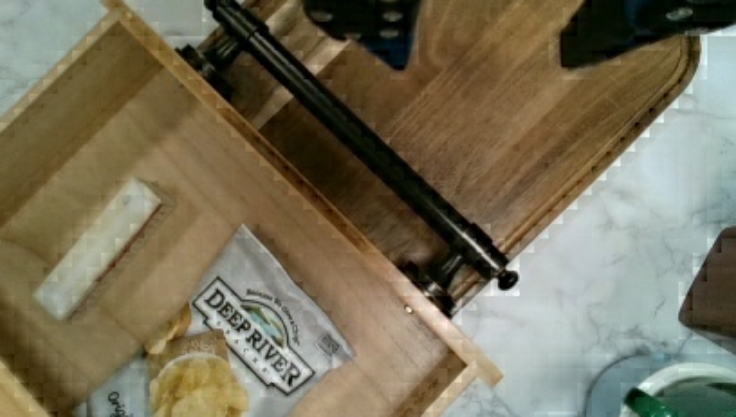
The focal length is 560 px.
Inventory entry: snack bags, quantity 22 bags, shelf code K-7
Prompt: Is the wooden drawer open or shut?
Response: The drawer is open.

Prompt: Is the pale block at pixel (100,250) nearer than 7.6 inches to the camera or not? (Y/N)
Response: N

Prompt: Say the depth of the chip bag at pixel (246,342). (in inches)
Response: Approximately 15.8 inches.

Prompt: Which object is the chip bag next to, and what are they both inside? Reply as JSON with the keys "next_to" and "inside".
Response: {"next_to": "pale block", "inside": "wooden drawer"}

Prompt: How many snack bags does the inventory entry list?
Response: The entry lists 22 bags.

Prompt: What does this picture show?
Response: It shows a light wooden drawer with a dark bar handle, holding a bag of Deep River chips and a pale block, with a brown wooden board and a marble-patterned surface beside it.

